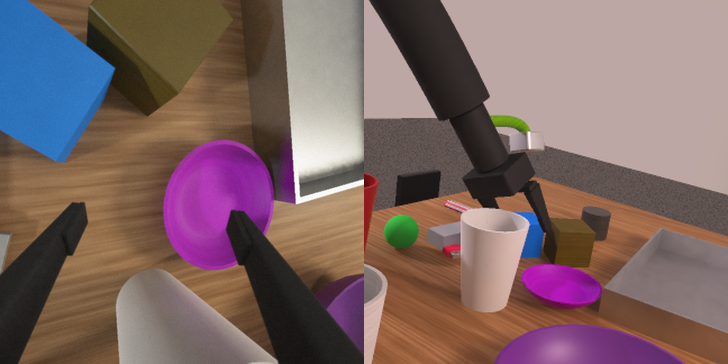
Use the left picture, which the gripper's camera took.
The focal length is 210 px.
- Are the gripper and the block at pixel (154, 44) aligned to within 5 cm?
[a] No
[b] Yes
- a
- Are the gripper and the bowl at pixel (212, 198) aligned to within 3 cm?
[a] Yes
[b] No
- b
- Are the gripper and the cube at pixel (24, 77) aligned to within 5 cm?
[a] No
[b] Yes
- a
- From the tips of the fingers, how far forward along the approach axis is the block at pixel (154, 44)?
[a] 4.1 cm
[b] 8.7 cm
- a
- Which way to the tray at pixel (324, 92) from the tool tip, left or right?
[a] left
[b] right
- b
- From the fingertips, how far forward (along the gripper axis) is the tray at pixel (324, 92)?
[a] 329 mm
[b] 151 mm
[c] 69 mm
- b
